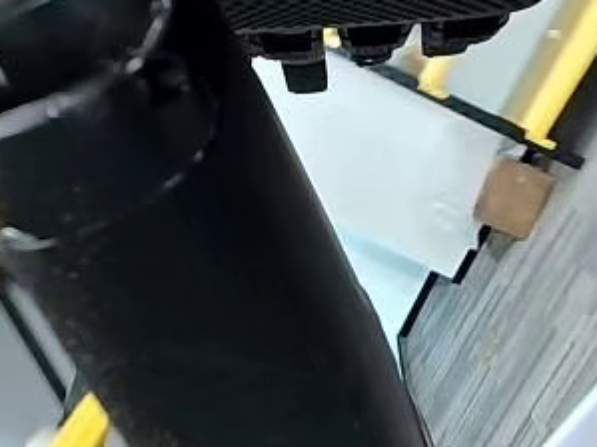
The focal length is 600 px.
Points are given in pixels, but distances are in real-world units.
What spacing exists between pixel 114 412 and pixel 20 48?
0.166 ft

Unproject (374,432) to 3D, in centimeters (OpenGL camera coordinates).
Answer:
(1.1, -3.0, -9.1)

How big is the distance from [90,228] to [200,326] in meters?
0.018

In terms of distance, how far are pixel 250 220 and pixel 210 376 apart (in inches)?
0.86

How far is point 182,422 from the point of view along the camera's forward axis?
3.28 inches

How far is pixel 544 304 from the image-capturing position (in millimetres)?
1655

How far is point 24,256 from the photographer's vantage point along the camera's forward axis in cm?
7.3

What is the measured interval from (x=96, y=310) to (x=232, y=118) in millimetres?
29

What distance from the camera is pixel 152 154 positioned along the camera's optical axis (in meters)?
0.065

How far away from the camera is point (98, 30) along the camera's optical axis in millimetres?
61

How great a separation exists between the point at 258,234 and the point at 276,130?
1.4cm

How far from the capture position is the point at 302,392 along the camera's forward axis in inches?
3.30

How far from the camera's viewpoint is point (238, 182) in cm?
7.1

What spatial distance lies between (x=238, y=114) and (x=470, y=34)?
0.230ft

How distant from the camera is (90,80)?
6.2cm

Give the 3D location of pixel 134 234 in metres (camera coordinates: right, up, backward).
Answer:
(-0.019, -0.001, -0.069)

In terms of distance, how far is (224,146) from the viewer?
0.227 feet

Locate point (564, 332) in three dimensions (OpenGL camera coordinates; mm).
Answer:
(661, -267, -1516)
